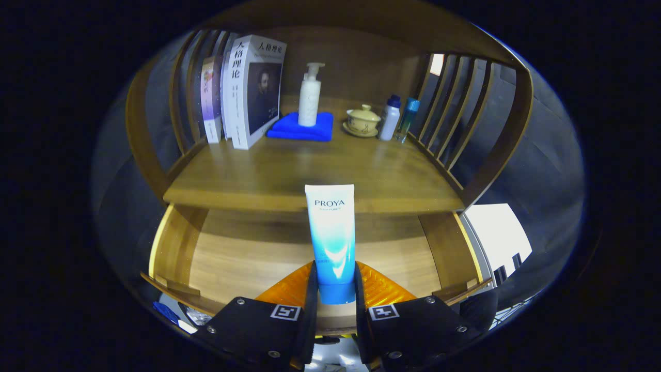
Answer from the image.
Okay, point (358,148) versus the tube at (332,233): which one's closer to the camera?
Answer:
tube at (332,233)
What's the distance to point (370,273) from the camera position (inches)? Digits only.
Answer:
4.5
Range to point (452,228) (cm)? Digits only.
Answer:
24.8
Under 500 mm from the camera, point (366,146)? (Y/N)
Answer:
Y
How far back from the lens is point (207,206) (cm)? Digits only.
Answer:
17.9
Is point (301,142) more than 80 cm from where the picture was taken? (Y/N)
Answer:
N
